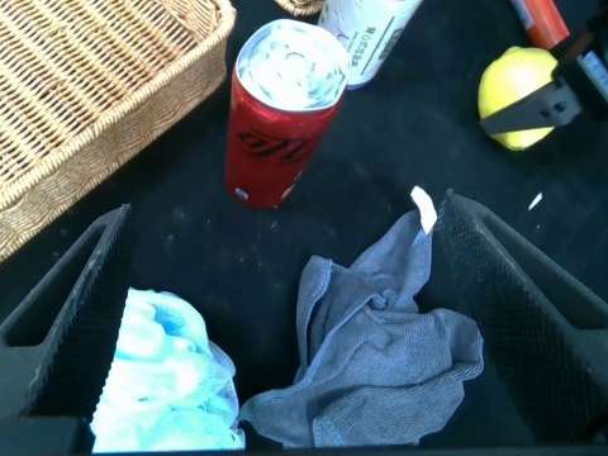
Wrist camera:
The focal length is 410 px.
**The can at <291, 67>: which way does the grey cloth at <390, 359> have to move to get there, right or left?**
Left.

**To get to the can at <291, 67>, what vertical direction in the photo does the grey cloth at <390, 359> need to move in?**
Up.

**Is the can at <291, 67> over 2 cm wide? Answer yes or no.**
Yes.

